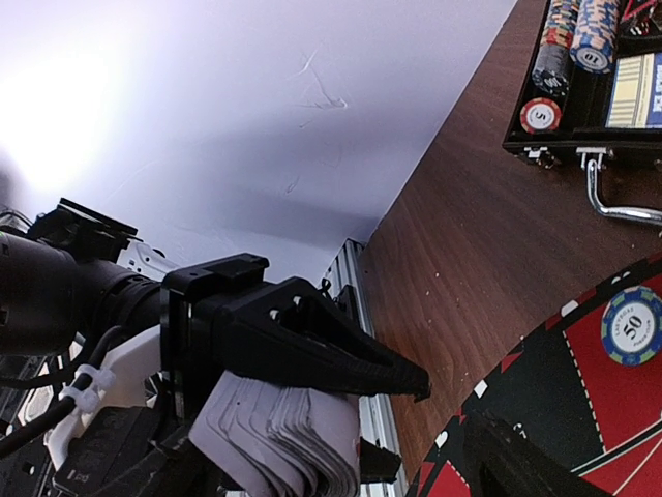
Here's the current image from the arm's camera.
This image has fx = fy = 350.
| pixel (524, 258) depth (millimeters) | 259 |
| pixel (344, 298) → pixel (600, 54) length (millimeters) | 464 |
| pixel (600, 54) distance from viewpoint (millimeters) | 194 |
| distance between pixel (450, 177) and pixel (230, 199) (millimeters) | 373 |
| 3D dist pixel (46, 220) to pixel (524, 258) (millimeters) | 356 |
